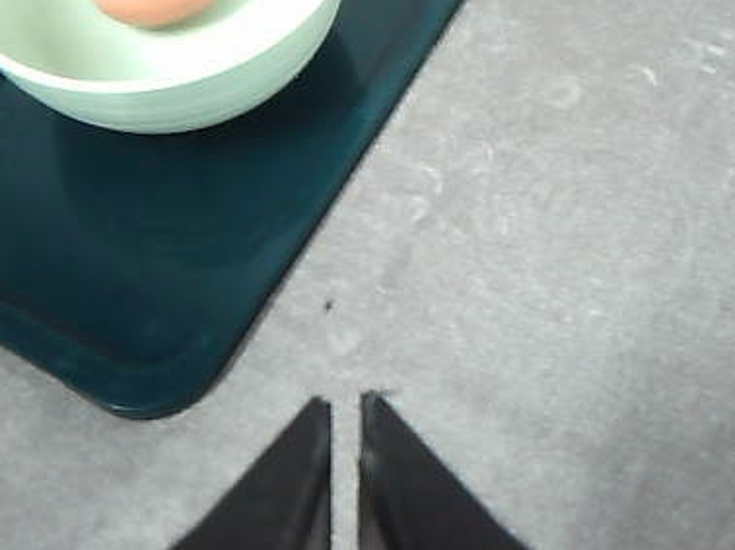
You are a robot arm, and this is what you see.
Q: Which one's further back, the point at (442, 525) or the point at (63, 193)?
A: point at (63, 193)
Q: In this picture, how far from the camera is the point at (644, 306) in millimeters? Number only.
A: 278
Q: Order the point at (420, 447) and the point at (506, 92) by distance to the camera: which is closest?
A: point at (420, 447)
